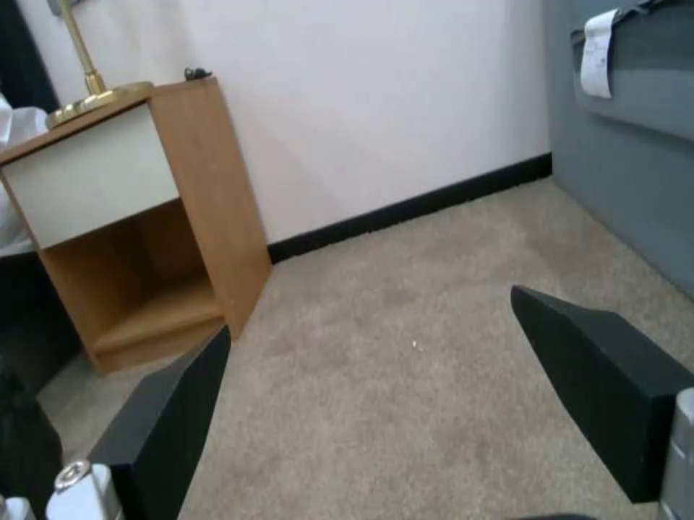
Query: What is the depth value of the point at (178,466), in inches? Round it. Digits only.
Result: 3
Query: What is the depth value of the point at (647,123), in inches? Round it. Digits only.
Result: 19
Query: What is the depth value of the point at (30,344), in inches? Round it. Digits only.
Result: 37
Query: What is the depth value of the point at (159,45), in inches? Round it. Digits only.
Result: 37
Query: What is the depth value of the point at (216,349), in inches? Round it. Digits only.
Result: 4
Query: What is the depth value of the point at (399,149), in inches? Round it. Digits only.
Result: 38
